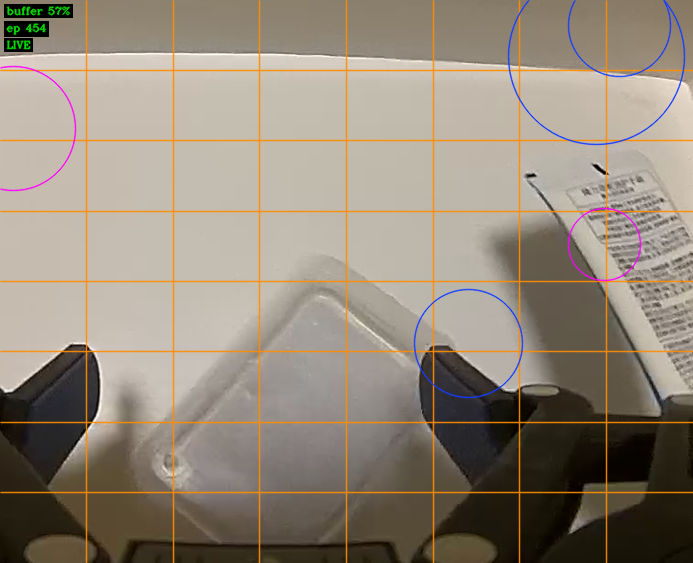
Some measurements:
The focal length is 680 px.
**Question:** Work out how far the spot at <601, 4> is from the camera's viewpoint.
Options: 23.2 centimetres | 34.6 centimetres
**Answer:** 23.2 centimetres

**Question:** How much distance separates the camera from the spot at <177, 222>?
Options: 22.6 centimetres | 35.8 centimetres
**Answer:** 22.6 centimetres

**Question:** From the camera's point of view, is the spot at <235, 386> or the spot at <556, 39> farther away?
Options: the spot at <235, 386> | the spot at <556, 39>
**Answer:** the spot at <556, 39>

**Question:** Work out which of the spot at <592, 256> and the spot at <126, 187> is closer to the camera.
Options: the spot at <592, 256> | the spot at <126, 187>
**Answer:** the spot at <592, 256>

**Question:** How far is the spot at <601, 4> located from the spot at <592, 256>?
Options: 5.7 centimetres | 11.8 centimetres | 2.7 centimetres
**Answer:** 11.8 centimetres

